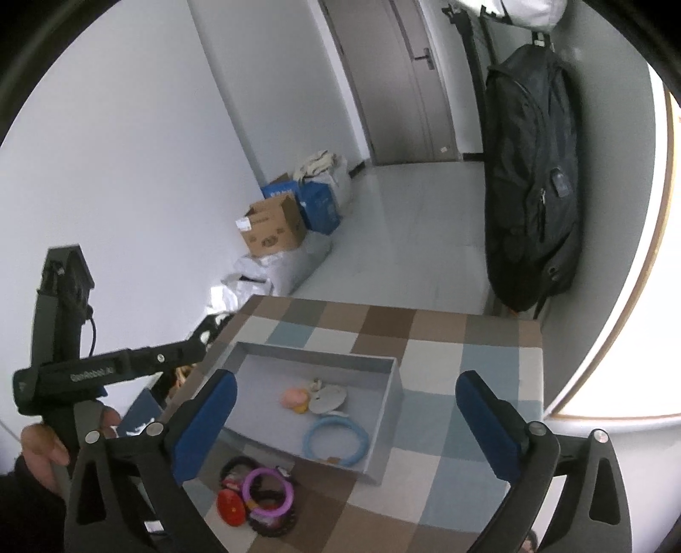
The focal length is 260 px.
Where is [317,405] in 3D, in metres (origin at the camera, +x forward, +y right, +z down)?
(0.246, -0.030, 0.109)

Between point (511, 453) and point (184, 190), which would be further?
point (184, 190)

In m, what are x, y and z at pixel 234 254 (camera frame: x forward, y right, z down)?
(1.206, -0.561, -0.206)

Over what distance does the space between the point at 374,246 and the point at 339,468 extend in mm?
1169

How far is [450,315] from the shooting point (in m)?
0.29

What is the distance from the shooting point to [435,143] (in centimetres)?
195.1

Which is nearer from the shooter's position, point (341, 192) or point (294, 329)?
point (294, 329)

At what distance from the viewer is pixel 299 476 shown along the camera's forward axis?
0.653ft

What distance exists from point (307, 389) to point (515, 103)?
42.6 cm

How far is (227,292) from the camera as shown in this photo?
3.516ft

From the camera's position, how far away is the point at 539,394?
0.18m

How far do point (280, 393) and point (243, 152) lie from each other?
4.270ft

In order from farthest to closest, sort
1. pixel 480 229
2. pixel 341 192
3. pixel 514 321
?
pixel 341 192 > pixel 480 229 > pixel 514 321

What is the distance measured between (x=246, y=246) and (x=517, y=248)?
122.8cm

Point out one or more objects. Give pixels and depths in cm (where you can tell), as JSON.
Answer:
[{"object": "pink charm", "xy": [293, 398], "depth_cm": 24.8}, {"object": "white badge", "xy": [327, 399], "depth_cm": 25.0}, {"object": "blue ring", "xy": [335, 440]}, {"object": "grey tray", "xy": [385, 434], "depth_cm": 18.2}]

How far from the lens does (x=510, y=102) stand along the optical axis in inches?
8.36

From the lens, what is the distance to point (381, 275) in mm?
1080

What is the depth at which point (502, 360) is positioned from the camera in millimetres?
229
